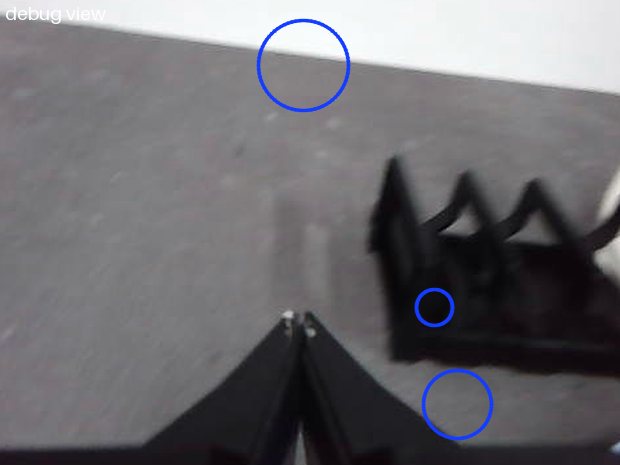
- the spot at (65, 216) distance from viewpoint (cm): 41.3
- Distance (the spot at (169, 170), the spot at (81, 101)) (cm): 14.2
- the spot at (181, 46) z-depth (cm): 71.5
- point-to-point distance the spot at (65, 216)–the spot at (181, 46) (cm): 37.1
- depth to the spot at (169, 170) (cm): 48.3
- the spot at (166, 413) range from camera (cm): 30.2
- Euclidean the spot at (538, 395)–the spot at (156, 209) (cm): 28.2
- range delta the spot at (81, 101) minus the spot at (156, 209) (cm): 11.8
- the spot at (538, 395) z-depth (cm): 35.5
